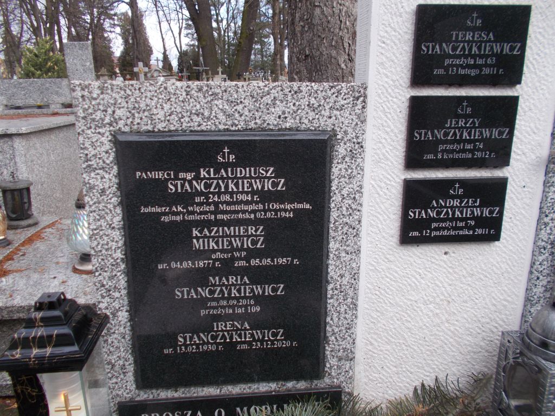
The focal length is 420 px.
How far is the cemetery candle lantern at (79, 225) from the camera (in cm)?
152.6
